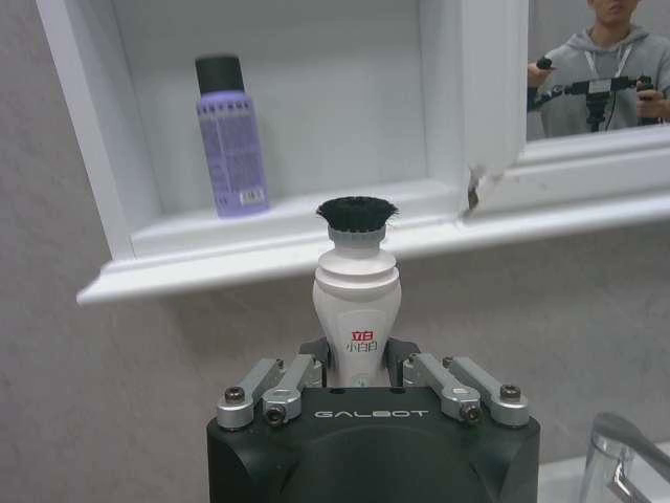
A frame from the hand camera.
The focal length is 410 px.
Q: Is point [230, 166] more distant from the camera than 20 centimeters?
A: yep
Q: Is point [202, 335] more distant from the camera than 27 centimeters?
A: yep
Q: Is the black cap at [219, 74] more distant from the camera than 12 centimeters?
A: yep
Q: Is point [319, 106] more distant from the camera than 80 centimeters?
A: nope
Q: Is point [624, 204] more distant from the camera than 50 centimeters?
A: nope
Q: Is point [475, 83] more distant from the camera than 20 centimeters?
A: yep
